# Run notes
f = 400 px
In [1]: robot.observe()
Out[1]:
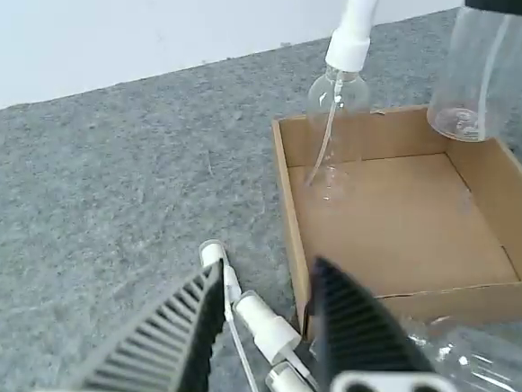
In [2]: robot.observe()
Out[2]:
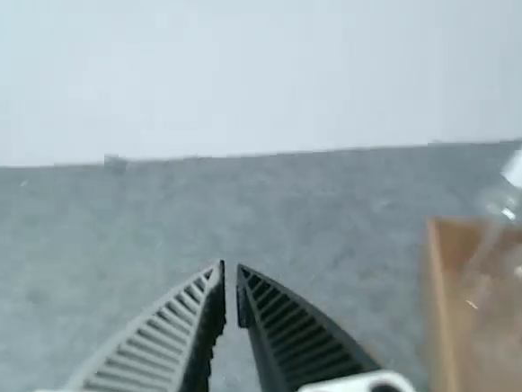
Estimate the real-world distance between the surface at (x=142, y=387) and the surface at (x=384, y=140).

roughly 20.2 inches

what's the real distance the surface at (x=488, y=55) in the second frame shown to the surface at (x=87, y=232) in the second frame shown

roughly 18.8 inches

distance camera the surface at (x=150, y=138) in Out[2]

roughly 21.8 inches

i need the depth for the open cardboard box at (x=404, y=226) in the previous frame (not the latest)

roughly 10.8 inches

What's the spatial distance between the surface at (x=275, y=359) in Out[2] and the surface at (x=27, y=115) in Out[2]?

roughly 22.4 inches

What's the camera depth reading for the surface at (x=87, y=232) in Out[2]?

roughly 16.9 inches

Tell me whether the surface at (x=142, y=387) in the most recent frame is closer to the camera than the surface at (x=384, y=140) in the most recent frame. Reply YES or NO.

YES

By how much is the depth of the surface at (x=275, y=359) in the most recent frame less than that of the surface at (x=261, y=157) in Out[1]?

8.9 inches

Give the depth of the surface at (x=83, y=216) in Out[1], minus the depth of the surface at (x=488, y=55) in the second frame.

-6.4 inches

